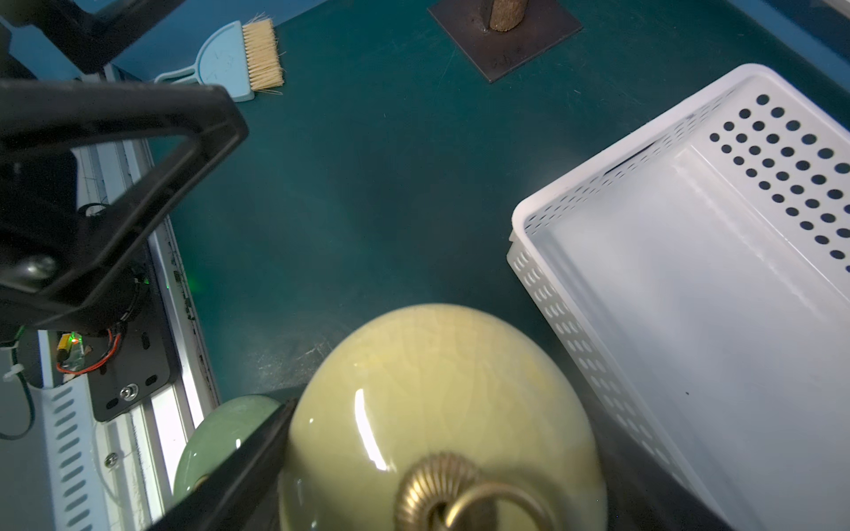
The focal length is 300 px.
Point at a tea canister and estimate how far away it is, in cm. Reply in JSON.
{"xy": [413, 390], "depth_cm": 7.3}
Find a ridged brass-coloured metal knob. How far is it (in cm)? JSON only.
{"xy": [436, 493], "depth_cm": 6.4}
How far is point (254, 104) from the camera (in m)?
0.37
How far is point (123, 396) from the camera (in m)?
0.26
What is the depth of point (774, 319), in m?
0.27
